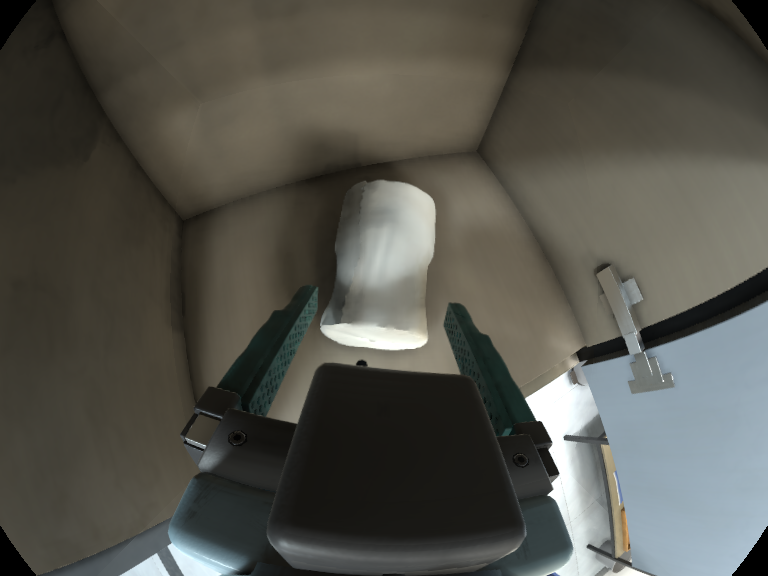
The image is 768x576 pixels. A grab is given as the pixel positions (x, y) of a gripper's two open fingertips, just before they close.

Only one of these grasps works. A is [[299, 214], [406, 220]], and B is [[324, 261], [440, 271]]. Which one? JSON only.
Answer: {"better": "B", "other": "finger_hits_object"}

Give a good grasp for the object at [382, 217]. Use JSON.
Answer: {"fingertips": [[323, 256], [440, 273]]}

